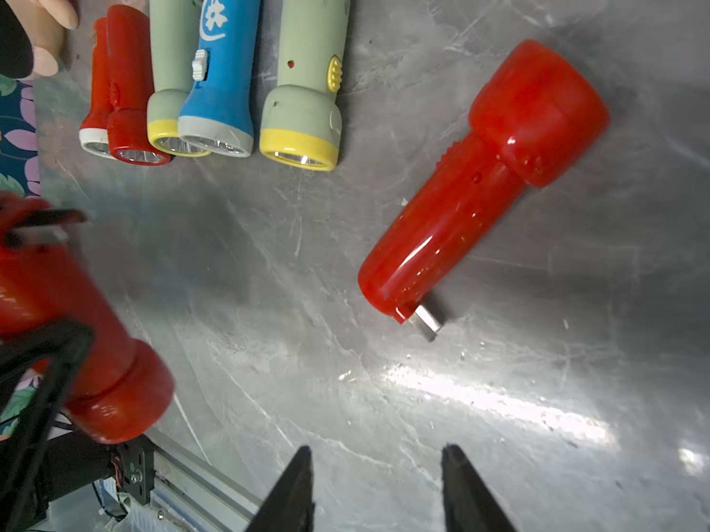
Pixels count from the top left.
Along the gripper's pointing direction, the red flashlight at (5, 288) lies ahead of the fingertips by 0.045 metres.
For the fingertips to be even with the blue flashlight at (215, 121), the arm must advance 0.174 metres.
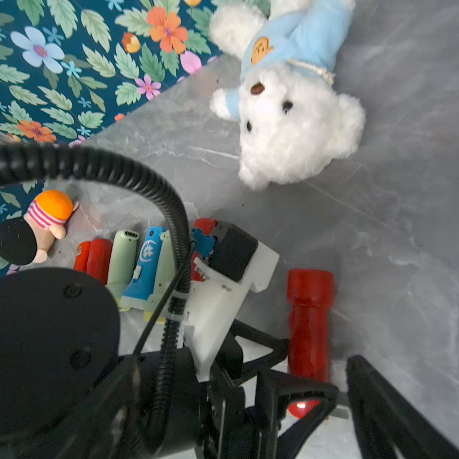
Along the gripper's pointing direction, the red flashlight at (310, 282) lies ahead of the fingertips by 0.128 metres.
